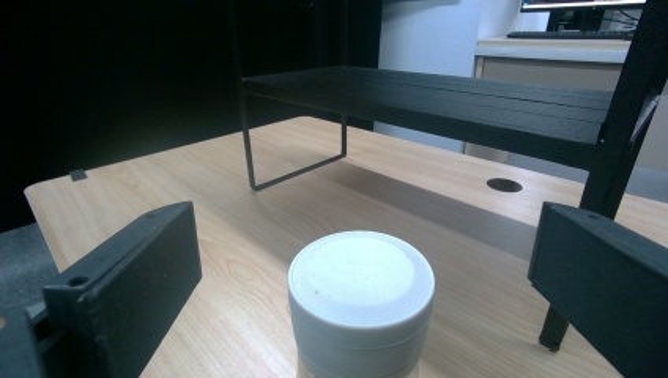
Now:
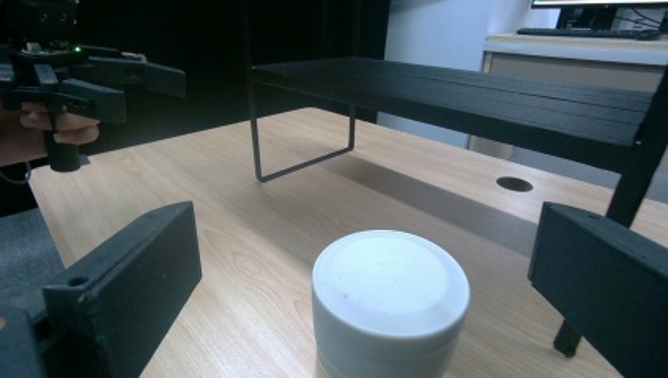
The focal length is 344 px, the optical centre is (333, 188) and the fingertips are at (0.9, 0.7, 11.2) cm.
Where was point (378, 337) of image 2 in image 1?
[345, 329]
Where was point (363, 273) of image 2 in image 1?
[335, 270]
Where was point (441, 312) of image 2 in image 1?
[406, 304]
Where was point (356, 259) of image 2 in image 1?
[329, 258]
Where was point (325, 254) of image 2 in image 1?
[301, 255]
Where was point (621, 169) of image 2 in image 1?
[588, 166]
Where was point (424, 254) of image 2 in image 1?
[394, 251]
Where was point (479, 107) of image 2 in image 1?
[458, 112]
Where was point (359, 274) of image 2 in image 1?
[332, 272]
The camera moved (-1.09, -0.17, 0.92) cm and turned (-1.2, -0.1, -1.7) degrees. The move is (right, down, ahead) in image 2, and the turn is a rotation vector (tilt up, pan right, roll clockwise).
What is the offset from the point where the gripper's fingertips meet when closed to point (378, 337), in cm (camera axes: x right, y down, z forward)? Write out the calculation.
In image 1: (345, 329)
Lens distortion: small
With the camera's turn undone = (345, 329) rotated by (1.2, 0.1, 1.7) degrees = (341, 321)
Parallax in x = 341 - 378 = -37 px
Pixels from centre = 341 - 333 = 8 px
Depth = (focal length × move right - pixels from centre × move ahead) / parallax = (344 × (-1.09) - 8 × 0.92) / (-37) = (-374.96 - 7.36) / (-37) = -382.32 / (-37) = 10.3 cm
Right of the camera = (x - centre x) × depth / focal length = (378 - 333) × 10.3 / 344 = 1.3 cm
Down from the camera = (y - centre y) × depth / focal length = (337 - 188) × 10.3 / 344 = 4.5 cm
Offset = (right, down, depth) - fingertips = (1.3, 4.5, 10.3) - (0.9, 0.7, 11.2) = (0.4, 3.8, -0.9) cm
Between the fingers? no
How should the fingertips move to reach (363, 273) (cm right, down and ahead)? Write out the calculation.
In image 1: (335, 270)
Lens distortion: small
With the camera's turn undone = (335, 270) rotated by (1.2, 0.1, 1.7) degrees = (333, 262)
Parallax in x = 333 - 363 = -30 px
Pixels from centre = 333 - 333 = 0 px
Depth = (focal length × move right - pixels from centre × move ahead) / parallax = (344 × (-1.09) - 0 × 0.92) / (-30) = (-374.96 - 0) / (-30) = -374.96 / (-30) = 12.5 cm
Right of the camera = (x - centre x) × depth / focal length = (363 - 333) × 12.5 / 344 = 1.1 cm
Down from the camera = (y - centre y) × depth / focal length = (273 - 188) × 12.5 / 344 = 3.1 cm
Offset = (right, down, depth) - fingertips = (1.1, 3.1, 12.5) - (0.9, 0.7, 11.2) = (0.2, 2.4, 1.3) cm
Between the fingers? no
